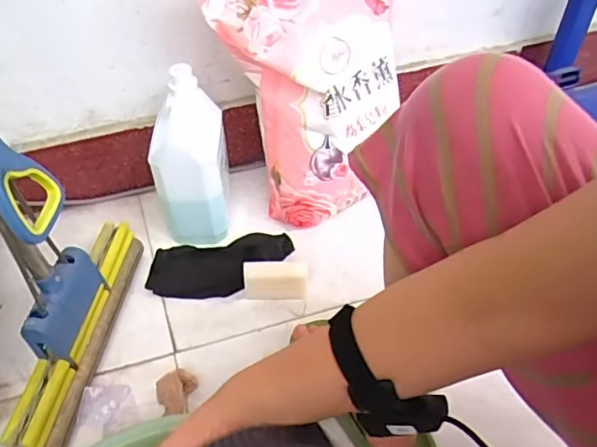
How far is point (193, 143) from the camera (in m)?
0.821
